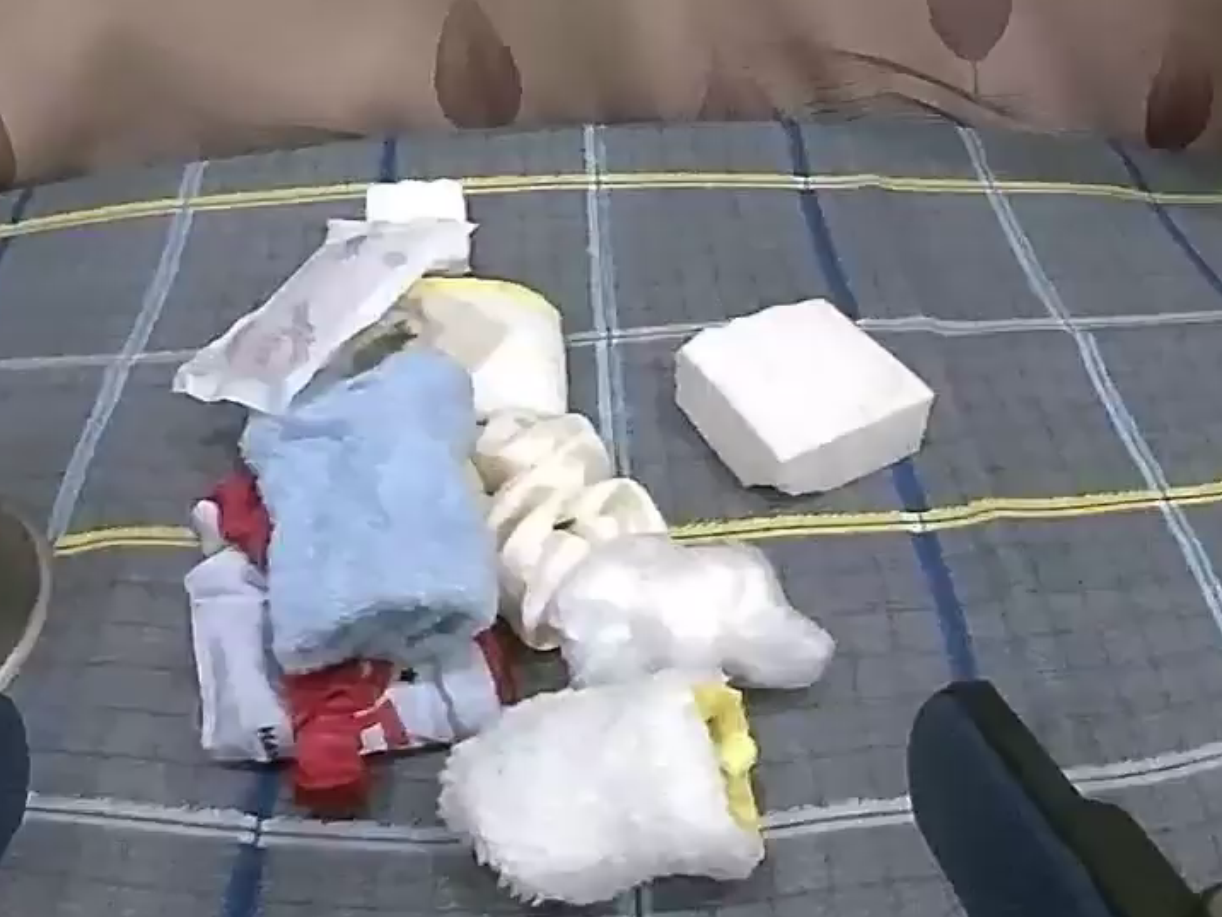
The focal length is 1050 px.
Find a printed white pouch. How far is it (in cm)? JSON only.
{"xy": [325, 304], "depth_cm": 34.4}
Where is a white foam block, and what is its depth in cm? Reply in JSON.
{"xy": [803, 398], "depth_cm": 35.0}
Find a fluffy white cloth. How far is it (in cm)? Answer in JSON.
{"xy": [606, 791], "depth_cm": 23.0}
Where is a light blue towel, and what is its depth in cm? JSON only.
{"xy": [376, 535], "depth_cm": 27.6}
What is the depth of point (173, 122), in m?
0.541
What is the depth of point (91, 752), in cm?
29.2
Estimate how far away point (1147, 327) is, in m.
0.402
